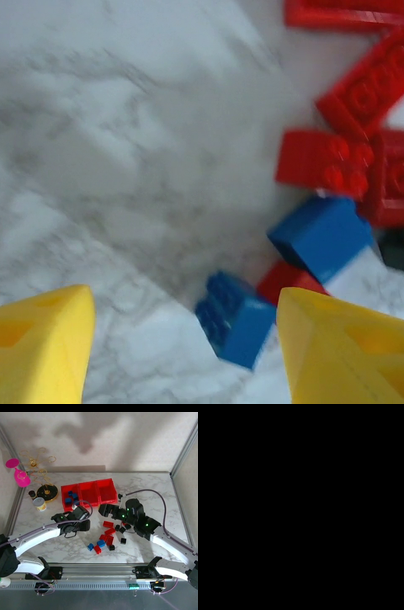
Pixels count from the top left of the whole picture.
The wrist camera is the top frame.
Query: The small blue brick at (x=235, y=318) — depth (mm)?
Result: 152
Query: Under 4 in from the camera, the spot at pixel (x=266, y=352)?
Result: No
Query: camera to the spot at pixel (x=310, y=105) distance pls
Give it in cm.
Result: 20.4
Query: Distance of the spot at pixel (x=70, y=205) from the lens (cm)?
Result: 17.6
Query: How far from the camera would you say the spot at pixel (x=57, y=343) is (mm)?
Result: 69
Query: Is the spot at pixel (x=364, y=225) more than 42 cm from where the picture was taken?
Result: No
